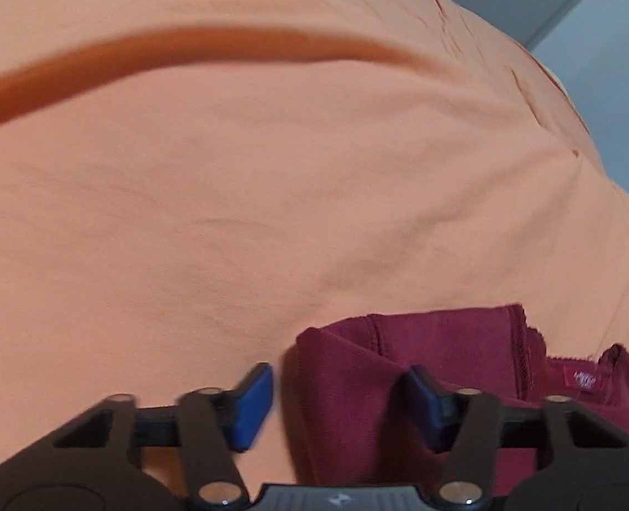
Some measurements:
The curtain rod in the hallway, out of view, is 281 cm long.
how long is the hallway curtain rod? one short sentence The hallway curtain rod is 281 cm long.
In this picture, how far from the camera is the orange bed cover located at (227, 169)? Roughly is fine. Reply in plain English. 205 millimeters, roughly.
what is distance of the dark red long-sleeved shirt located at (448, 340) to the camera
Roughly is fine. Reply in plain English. It's roughly 179 millimeters from the lens.
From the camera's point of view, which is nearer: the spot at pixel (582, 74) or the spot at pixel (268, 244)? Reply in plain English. The spot at pixel (268, 244), it seems.
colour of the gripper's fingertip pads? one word Blue
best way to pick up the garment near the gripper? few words Pinch a raised fold, lift gently.
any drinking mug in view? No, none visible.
